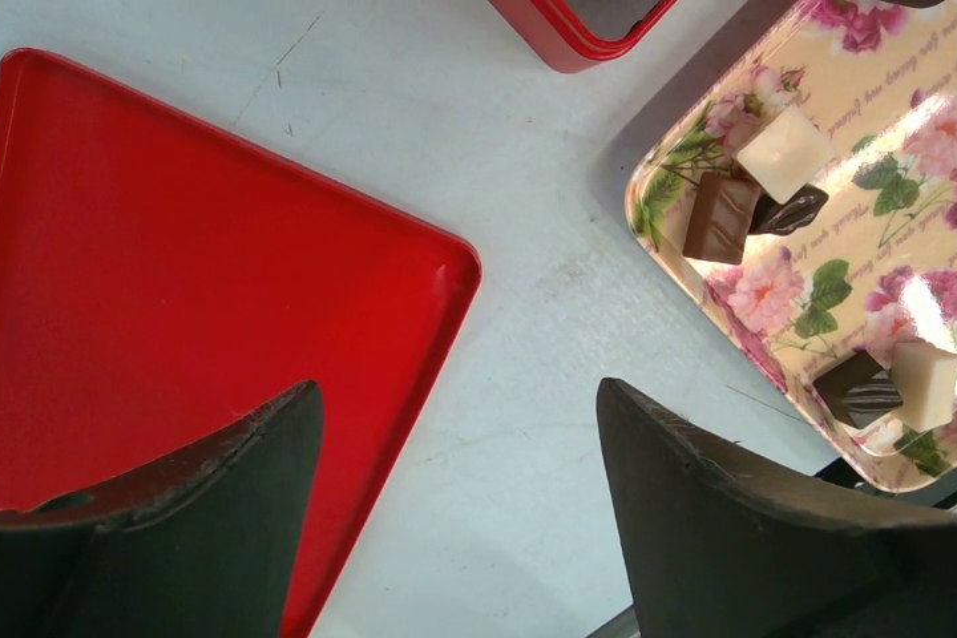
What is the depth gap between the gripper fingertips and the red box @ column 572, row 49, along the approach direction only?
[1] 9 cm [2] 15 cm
1
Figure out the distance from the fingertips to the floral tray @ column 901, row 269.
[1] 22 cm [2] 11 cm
1
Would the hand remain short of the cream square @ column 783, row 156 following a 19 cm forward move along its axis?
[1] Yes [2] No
2
